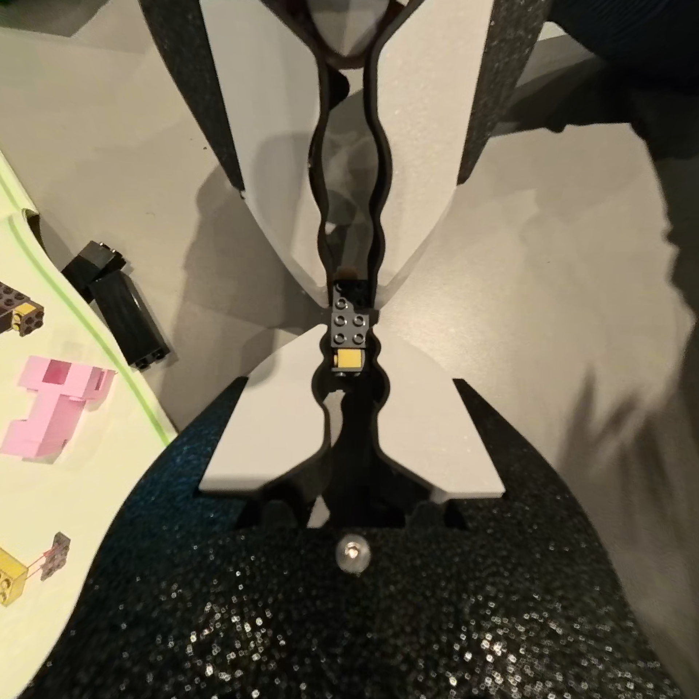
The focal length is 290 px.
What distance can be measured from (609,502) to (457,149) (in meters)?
0.158

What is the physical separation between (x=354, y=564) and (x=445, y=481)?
0.084 ft

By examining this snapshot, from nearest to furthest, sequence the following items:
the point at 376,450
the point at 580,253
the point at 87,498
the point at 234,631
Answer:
the point at 234,631 < the point at 376,450 < the point at 87,498 < the point at 580,253

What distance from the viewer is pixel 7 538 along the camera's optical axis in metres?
0.118

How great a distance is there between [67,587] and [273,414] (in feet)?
0.398

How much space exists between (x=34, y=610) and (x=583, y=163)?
34.9 cm

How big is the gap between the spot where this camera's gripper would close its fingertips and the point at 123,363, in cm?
10.8

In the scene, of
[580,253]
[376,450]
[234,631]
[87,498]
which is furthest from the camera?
[580,253]

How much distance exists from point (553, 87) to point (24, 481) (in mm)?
368

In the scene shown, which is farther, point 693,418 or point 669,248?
point 669,248

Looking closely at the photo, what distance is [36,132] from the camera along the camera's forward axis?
0.175 metres

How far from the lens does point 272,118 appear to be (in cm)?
8.1

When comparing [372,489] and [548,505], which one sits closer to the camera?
[548,505]

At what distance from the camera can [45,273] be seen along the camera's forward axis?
0.442 ft

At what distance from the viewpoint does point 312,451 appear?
0.071 metres

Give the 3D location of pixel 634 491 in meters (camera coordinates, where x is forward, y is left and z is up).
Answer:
(0.131, -0.128, -0.064)

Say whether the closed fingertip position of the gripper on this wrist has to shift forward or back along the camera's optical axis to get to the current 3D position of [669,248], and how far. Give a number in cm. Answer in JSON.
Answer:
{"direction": "forward", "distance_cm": 2.3}

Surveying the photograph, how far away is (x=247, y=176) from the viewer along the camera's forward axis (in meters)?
0.091

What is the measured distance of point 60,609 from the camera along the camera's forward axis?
11.3 cm

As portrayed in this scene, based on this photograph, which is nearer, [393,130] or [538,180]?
[393,130]

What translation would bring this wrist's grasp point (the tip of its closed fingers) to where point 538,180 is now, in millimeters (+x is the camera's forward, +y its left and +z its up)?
(33, -114, 93)

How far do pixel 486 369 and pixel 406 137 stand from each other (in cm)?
10.7

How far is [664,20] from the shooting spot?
0.496 ft

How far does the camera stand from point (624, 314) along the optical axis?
0.508 ft

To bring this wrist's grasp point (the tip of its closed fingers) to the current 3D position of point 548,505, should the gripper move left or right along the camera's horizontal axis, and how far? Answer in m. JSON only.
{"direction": "right", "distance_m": 0.041}

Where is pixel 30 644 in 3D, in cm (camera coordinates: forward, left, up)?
(10.9, 11.9, -11.0)

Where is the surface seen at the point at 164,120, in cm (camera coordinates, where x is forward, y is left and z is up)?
(18.1, 11.4, 14.1)
